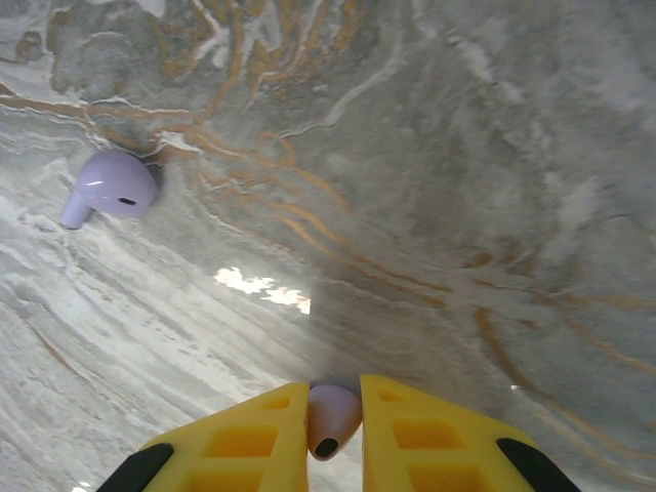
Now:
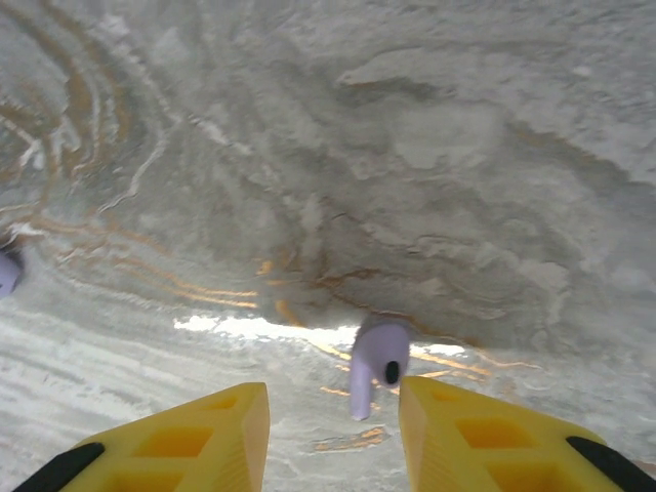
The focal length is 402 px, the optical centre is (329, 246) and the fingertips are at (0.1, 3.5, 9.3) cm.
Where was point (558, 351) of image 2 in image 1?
out of view
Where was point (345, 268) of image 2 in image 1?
[599, 288]
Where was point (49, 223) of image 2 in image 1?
[208, 140]
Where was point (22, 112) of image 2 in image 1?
out of view
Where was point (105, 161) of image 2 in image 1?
[306, 73]
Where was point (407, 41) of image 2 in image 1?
out of view
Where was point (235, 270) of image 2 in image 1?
[435, 254]
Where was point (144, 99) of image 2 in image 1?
out of view
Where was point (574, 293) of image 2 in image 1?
out of view
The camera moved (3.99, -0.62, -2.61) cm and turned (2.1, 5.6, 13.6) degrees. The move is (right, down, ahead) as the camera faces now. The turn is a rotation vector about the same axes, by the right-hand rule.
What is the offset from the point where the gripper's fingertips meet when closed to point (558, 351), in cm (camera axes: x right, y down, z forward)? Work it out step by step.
Same point in image 1: out of view, so can't triangulate
Depth by eye ≈ 10.4 cm
Right of the camera = (x - centre x) × depth / focal length = (558 - 329) × 10.4 / 402 = 5.9 cm
Down from the camera = (y - centre y) × depth / focal length = (351 - 246) × 10.4 / 402 = 2.7 cm
Offset = (right, down, depth) - fingertips = (5.9, 2.7, 10.4) - (0.1, 3.5, 9.3) = (5.8, -0.8, 1.1) cm
Between the fingers? no
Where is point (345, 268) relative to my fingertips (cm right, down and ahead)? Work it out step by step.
Same point in image 1: (599, 288)
Lens distortion: small
Without the rotation = (599, 288) rotated by (-2.1, -5.6, -13.6) degrees = (550, 243)
Disparity in x = 550 - 345 = 205 px
Pixels from centre = 550 - 329 = 221 px
Depth = (focal length × move right - pixels from centre × move ahead) / disparity = (402 × 3.99 - 221 × (-2.61)) / 205 = (1603.98 - (-576.81)) / 205 = 2180.79 / 205 = 10.6 cm
Right of the camera = (x - centre x) × depth / focal length = (345 - 329) × 10.6 / 402 = 0.4 cm
Down from the camera = (y - centre y) × depth / focal length = (268 - 246) × 10.6 / 402 = 0.6 cm
Offset = (right, down, depth) - fingertips = (0.4, 0.6, 10.6) - (0.1, 3.5, 9.3) = (0.3, -2.9, 1.3) cm
Between the fingers? no
